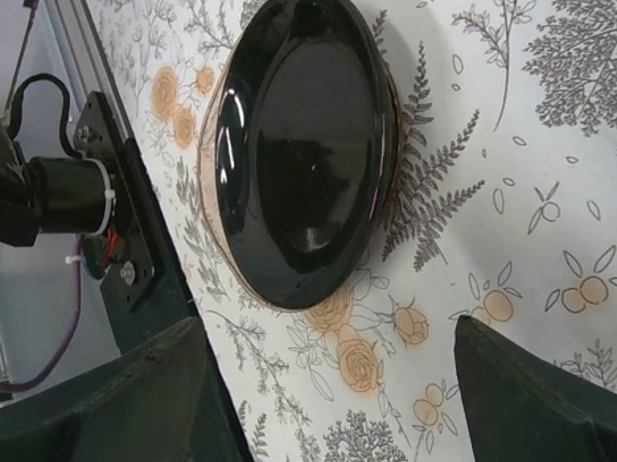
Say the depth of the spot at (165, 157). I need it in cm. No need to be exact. 40 cm
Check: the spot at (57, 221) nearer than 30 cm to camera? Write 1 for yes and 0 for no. 0
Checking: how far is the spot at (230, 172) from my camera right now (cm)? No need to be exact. 29 cm
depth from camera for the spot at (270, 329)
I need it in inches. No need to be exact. 12 in
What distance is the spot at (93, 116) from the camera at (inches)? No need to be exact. 19 in
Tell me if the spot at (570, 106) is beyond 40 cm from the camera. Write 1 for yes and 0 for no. 0
